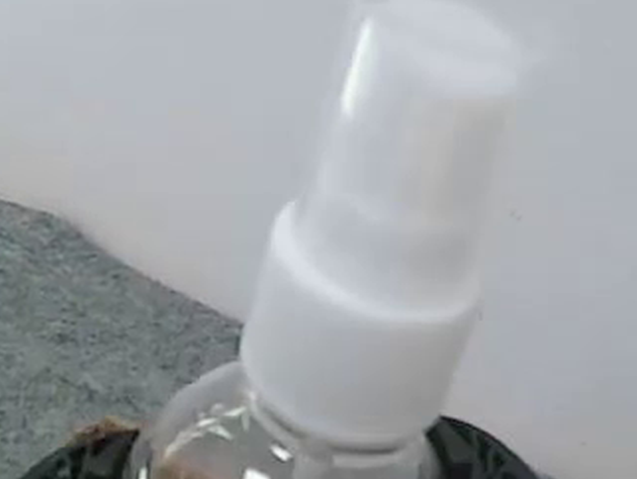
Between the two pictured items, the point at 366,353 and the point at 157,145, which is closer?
the point at 366,353

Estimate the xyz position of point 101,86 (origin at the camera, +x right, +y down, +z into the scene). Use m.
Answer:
(-0.090, -0.063, 0.370)

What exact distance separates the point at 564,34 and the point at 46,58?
21.3 centimetres

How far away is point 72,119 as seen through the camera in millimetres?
387

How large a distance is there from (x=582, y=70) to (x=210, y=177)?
0.156 m

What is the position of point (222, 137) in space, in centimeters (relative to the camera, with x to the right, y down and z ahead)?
(-3.8, -4.1, 35.6)

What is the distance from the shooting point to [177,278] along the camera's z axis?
39.6 cm

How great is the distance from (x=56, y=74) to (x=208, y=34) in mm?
81

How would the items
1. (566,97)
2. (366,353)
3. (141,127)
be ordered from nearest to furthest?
(366,353), (566,97), (141,127)

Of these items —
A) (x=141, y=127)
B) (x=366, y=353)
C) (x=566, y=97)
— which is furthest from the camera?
(x=141, y=127)

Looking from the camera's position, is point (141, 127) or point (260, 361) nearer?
point (260, 361)

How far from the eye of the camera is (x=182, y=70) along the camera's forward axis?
349mm

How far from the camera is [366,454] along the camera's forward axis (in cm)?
11.2

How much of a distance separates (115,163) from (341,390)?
30.0cm

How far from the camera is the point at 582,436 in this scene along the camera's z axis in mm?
345

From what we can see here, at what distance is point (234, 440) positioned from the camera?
0.112m

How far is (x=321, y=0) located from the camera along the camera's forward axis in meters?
0.308

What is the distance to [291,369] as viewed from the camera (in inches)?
4.23

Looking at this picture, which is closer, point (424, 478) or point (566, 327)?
point (424, 478)

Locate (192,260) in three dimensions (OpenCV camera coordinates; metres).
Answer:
(-0.055, 0.009, 0.388)

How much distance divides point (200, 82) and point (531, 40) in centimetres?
13.1

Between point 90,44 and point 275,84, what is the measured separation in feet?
0.277

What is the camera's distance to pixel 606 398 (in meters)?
0.334
